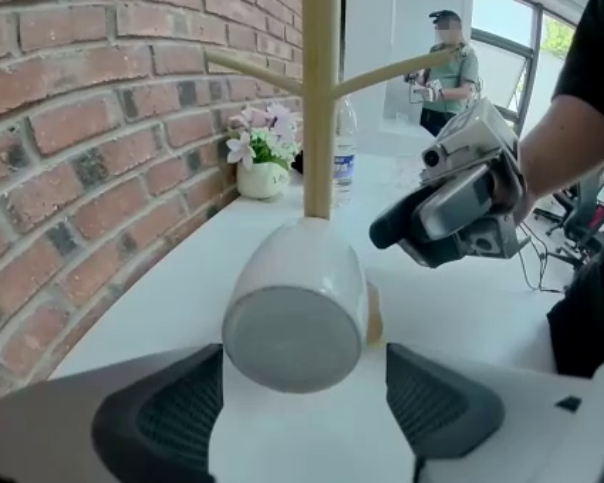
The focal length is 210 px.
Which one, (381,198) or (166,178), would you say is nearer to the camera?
(166,178)

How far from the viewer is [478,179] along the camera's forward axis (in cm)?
14.0

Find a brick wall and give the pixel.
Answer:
(24,142)

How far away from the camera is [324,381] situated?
0.07 m

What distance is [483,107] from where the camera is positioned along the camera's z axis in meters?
0.15

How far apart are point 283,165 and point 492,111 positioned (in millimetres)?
374

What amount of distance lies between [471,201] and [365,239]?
0.725 feet

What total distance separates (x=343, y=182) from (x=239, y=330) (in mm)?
385

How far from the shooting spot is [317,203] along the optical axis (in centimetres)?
15.4

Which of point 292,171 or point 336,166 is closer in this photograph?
point 336,166

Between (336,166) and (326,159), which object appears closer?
(326,159)

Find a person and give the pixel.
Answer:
(445, 63)

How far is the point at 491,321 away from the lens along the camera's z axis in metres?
0.21

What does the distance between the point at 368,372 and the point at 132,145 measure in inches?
15.88

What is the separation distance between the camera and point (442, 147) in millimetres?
195

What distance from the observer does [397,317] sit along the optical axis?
236 mm

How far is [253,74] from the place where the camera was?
0.374 ft

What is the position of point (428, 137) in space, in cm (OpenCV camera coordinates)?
(79.6, -66.8, 116.5)

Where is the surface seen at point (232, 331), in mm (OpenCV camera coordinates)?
(-24, 31, 70)
